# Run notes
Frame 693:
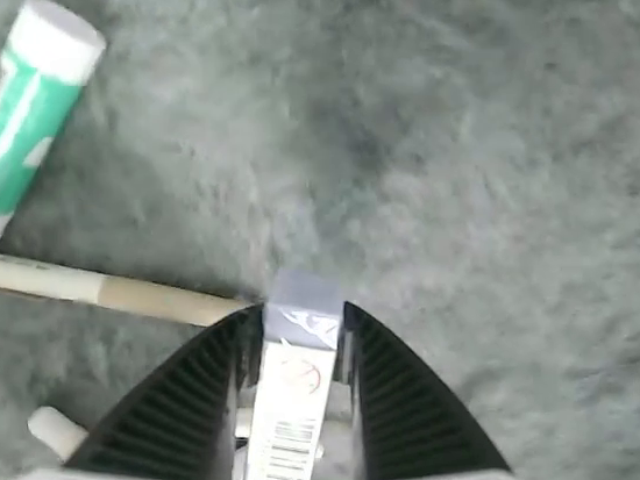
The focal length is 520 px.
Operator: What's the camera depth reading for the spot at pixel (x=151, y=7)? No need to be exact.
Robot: 6 in
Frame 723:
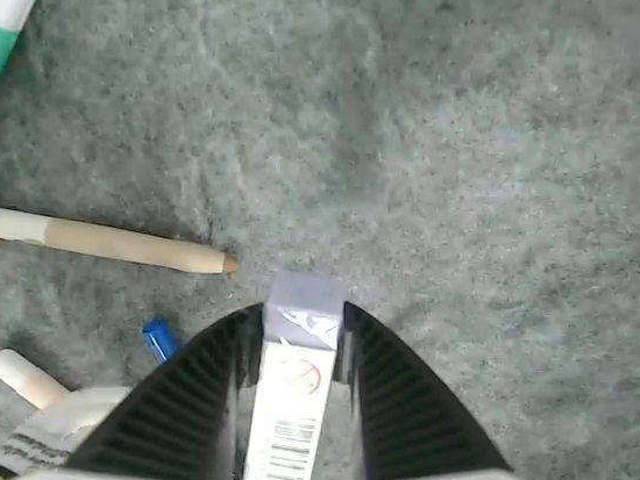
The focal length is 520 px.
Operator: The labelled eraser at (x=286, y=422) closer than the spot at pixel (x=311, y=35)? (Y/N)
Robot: Y
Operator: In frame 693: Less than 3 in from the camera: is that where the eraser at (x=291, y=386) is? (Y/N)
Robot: N
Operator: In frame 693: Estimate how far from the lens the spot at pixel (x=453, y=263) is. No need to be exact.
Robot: 7 in
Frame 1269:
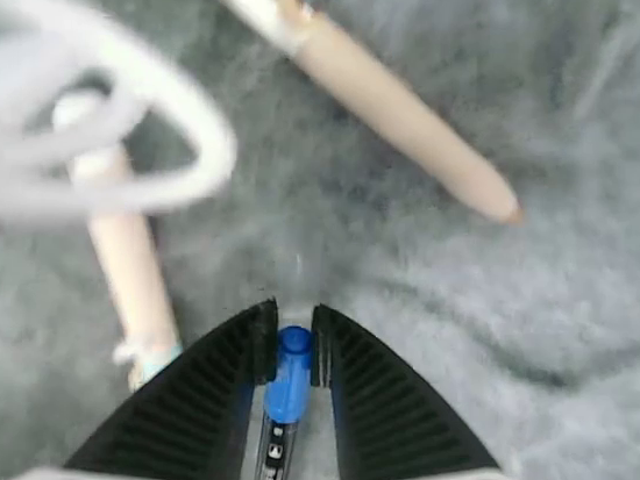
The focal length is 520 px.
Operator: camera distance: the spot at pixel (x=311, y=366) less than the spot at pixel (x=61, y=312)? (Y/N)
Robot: Y
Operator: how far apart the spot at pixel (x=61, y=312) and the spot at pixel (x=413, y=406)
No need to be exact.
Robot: 4 in
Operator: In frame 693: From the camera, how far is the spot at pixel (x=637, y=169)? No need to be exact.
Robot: 6 in
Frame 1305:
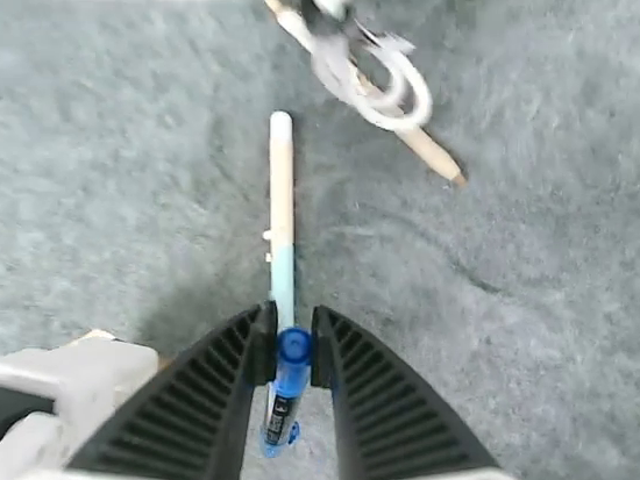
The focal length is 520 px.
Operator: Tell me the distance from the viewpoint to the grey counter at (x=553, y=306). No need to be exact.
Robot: 10 in
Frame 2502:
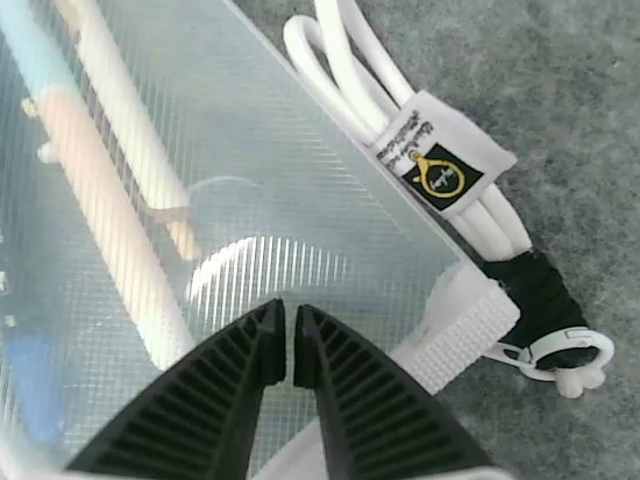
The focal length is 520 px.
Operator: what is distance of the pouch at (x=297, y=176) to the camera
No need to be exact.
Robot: 5 in
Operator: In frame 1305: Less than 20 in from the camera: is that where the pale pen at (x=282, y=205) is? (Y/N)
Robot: Y
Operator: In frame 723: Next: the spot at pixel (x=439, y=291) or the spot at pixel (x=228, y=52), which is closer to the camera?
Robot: the spot at pixel (x=228, y=52)
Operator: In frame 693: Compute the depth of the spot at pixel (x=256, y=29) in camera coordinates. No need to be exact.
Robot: 6 in
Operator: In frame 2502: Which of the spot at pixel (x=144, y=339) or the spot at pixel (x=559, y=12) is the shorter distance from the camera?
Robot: the spot at pixel (x=144, y=339)
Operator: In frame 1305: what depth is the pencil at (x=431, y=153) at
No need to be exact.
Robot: 11 in
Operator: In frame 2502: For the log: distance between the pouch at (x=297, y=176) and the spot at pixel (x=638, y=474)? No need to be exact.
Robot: 5 in
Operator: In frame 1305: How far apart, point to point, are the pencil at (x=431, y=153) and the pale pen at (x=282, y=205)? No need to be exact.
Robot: 3 in
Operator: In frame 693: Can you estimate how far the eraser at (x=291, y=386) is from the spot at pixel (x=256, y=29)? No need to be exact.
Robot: 4 in
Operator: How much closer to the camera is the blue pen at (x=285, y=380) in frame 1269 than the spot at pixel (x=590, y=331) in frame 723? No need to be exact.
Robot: 3 in
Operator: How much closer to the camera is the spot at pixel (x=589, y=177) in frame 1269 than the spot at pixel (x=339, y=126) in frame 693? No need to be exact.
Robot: 1 in
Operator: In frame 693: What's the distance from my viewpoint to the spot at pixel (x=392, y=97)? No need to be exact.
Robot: 6 in
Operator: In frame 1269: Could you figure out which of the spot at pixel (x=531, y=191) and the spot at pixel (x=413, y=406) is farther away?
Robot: the spot at pixel (x=531, y=191)
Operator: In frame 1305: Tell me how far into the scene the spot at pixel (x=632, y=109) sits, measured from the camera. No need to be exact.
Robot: 10 in
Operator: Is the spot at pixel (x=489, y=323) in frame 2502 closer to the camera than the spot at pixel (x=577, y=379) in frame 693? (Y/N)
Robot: Y
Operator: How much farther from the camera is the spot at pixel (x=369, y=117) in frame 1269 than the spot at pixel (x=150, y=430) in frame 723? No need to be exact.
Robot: 1 in
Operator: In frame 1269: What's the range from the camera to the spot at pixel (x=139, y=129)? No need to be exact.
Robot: 5 in
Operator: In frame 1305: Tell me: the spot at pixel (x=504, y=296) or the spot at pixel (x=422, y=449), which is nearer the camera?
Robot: the spot at pixel (x=422, y=449)
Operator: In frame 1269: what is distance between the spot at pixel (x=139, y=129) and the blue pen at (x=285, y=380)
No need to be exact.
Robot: 3 in
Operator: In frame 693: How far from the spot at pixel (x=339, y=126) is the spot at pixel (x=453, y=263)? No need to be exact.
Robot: 2 in
